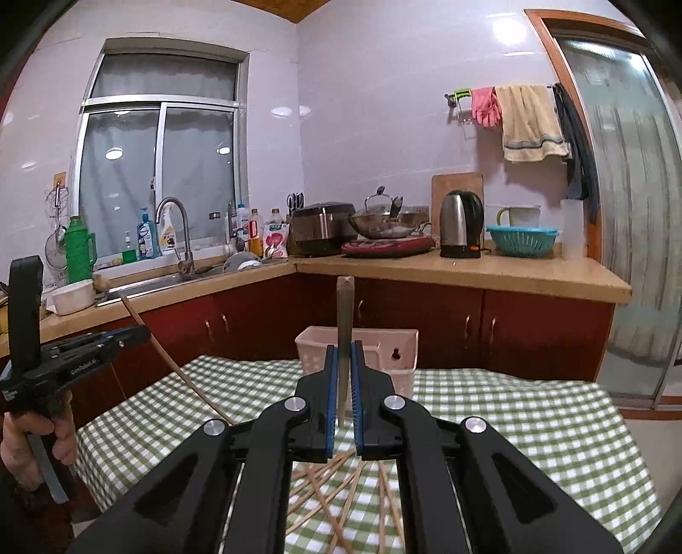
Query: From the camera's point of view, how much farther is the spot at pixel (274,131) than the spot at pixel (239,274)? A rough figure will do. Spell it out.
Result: Sixty-five centimetres
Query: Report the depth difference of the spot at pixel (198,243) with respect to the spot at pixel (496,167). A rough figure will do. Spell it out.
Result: Forty-four centimetres
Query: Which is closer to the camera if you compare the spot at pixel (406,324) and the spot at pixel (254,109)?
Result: The spot at pixel (406,324)
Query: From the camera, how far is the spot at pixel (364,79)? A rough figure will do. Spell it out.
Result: One hundred twenty-one centimetres
